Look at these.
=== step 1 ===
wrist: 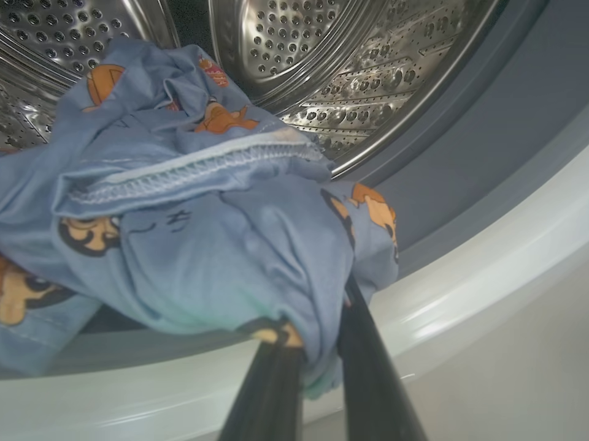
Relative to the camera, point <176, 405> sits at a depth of 184 millimeters.
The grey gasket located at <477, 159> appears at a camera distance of 134 millimeters.
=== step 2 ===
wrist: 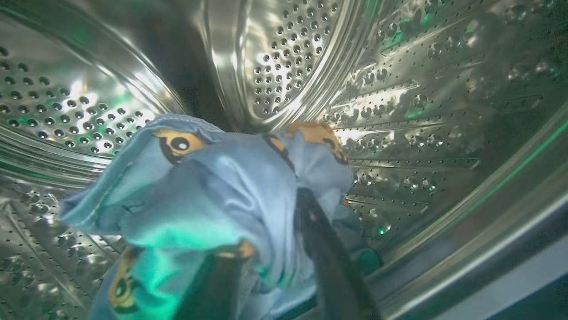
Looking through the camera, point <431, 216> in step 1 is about 142 millimeters away.
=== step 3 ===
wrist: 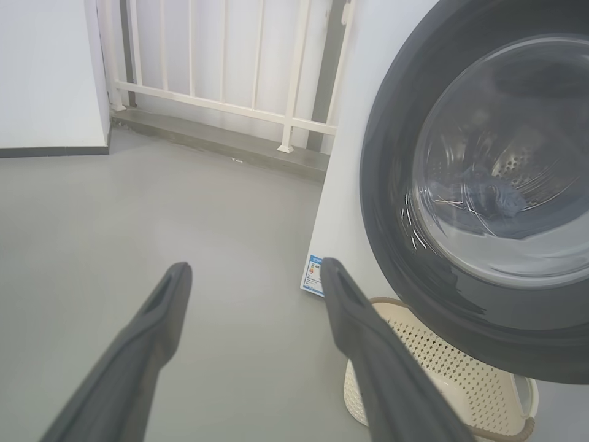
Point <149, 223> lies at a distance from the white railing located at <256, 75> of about 892 millimeters.
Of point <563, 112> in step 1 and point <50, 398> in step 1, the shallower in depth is point <563, 112> in step 1.
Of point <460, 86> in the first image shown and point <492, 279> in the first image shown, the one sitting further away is point <492, 279> in the first image shown.
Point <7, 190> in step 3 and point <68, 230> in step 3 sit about 414 millimeters from each other.
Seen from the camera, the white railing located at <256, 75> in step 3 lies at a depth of 1441 millimeters.
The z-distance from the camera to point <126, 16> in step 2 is 190 millimeters.
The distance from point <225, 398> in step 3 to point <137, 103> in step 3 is 1846 millimeters.
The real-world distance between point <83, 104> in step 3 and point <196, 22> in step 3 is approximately 667 millimeters.
